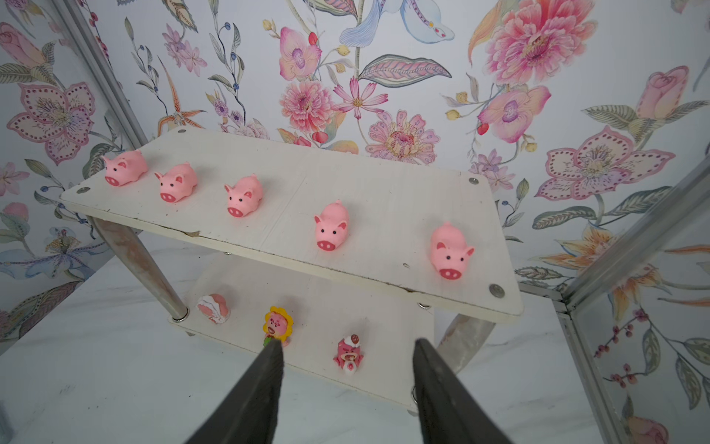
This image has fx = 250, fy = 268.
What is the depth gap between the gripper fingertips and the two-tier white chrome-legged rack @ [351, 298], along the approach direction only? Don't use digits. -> Thirty-three centimetres
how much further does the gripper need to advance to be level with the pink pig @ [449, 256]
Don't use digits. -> Eleven centimetres
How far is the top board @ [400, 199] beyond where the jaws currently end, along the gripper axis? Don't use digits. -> Twenty-two centimetres
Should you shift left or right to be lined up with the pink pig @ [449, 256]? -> Right
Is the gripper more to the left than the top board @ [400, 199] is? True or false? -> True
